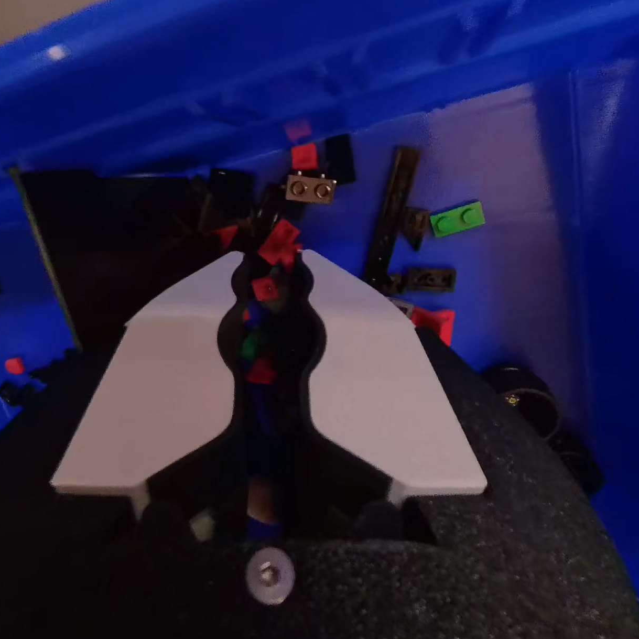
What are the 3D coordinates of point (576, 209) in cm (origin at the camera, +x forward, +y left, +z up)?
(14.0, -8.0, 3.6)

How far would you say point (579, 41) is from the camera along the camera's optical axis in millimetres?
93

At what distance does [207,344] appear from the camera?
0.289 ft

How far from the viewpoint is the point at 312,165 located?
0.14m

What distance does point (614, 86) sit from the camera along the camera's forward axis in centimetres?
11.0

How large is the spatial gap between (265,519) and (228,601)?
0.448ft

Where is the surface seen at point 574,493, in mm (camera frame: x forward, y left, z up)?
(70, -37, -25)

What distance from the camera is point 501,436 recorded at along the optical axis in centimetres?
7.7

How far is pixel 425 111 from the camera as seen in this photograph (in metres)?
0.13

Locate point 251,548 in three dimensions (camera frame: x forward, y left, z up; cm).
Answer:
(5.5, 0.9, -2.8)

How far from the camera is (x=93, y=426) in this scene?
2.76 inches

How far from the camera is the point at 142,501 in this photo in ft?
0.20

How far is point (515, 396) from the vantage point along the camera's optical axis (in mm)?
159
